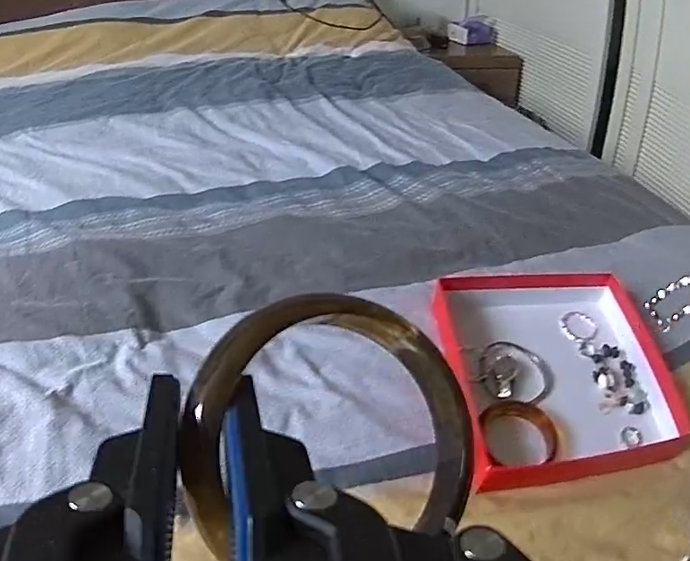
Input: Work out how far pixel (355, 46) is from the camera's viewpoint. A rough figure will do.
Output: 140 centimeters.
Input: quick check: pixel (520, 294) or pixel (220, 222) closer to cam?
Output: Pixel (520, 294).
Input: Pixel (330, 390) — depth? A rough figure will do.
Output: 45 centimeters.
Input: How far is pixel (520, 294) from pixel (253, 54)? A rough figure will do.
Output: 104 centimeters.
Input: Which one is more in the foreground, pixel (345, 368) or pixel (65, 550)?
Output: Pixel (65, 550).
Input: Depth of pixel (253, 54) from the viewer? A rough figure will do.
Output: 130 centimeters.
